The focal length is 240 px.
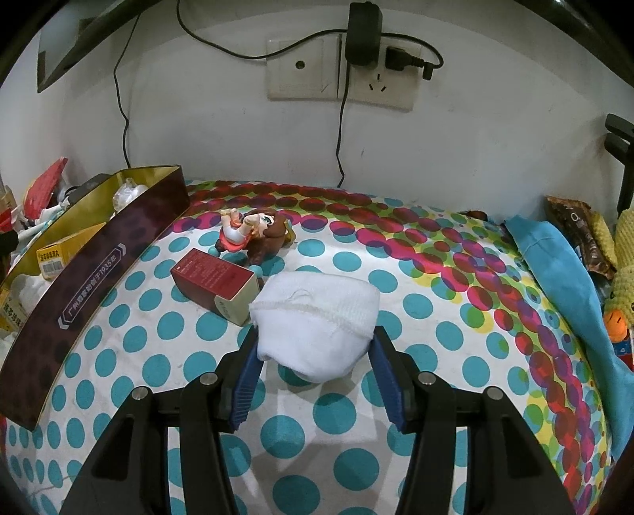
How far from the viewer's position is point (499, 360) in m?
0.135

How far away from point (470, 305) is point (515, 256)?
0.132 metres

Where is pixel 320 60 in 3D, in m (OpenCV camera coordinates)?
(0.005, -0.228, 0.194)

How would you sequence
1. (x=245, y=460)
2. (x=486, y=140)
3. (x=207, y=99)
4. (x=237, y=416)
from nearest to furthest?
(x=237, y=416) → (x=245, y=460) → (x=486, y=140) → (x=207, y=99)

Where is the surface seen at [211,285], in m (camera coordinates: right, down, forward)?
(-0.067, 0.011, 0.147)

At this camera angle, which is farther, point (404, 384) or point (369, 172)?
point (369, 172)

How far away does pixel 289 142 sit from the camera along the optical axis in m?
0.279

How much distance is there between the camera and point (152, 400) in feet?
0.197

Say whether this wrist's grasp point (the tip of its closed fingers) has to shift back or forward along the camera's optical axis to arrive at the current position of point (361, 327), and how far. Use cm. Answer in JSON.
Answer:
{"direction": "back", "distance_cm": 2.8}

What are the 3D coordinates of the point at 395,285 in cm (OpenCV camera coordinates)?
(6.4, 1.4, 18.9)

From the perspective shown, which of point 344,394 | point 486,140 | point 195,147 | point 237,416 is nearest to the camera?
point 237,416

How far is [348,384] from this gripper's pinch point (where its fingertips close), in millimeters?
36

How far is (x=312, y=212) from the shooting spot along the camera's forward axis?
0.262 meters

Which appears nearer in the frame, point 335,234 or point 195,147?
point 335,234

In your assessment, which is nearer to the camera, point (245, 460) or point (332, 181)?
point (245, 460)

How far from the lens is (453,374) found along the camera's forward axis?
0.132 metres

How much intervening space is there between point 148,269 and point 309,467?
0.213 meters

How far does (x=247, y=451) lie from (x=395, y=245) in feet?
0.679

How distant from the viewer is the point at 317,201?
0.917ft

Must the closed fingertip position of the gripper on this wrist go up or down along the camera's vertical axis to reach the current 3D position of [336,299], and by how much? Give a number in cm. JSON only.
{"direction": "up", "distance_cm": 2.3}

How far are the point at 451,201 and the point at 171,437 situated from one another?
0.373 m

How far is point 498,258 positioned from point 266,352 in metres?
0.261

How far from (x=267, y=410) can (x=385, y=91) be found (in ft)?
1.002

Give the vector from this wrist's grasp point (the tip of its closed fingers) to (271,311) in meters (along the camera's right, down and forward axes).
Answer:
(-0.021, -0.018, -0.022)

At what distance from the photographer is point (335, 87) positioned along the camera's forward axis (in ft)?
0.708

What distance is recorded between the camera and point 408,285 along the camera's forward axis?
0.621 ft

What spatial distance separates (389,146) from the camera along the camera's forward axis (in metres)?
0.255
